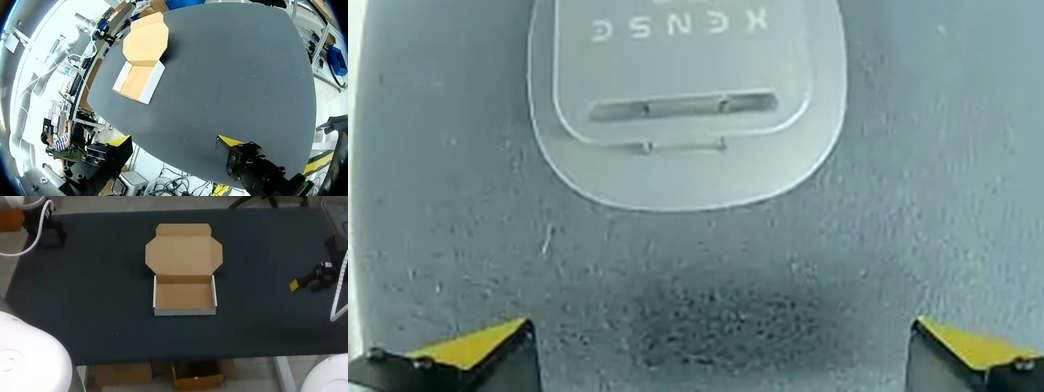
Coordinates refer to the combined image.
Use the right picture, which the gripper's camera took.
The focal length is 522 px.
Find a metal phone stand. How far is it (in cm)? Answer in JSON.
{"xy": [687, 127], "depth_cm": 11.5}
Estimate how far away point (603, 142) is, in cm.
11.5
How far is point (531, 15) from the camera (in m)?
0.140
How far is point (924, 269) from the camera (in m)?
0.133
